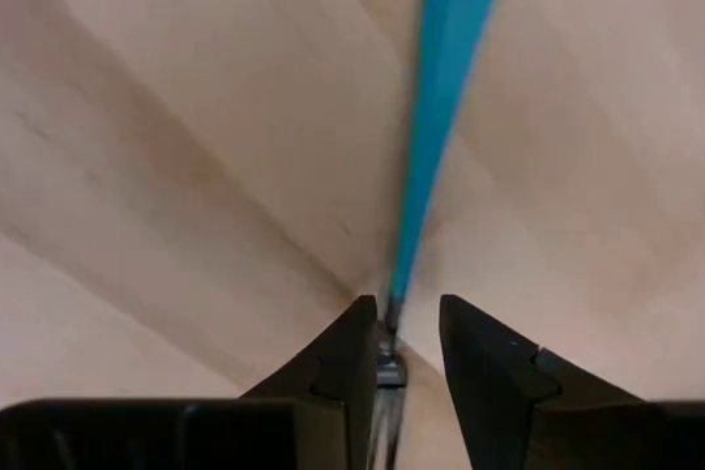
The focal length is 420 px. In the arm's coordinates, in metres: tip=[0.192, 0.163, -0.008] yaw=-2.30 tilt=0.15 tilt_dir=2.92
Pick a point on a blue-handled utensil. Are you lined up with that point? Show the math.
Blue-handled utensil: at (436, 118)
Where the gripper would land: (413, 301)
Error right in the image: about 0.003 m
Error up in the image: about 0.048 m
Image right, in the arm's axes = (cos(yaw), sin(yaw)) = (cos(-2.30), sin(-2.30)) = (-0.666, -0.746)
Image up, in the arm's axes = (-sin(yaw), cos(yaw)) = (0.746, -0.666)
Move = error right * image right + error up * image up = 0.003 * (-0.666, -0.746) + 0.048 * (0.746, -0.666) = (0.034, -0.034) m
Goal = tip + move = (0.192, 0.163) + (0.034, -0.034) = (0.226, 0.129) m
Distance to move = sqrt(0.034^2 + (-0.034)^2) = 0.048 m
Lined up (within 0.02 m)? 0.048 >= 0.02, so no
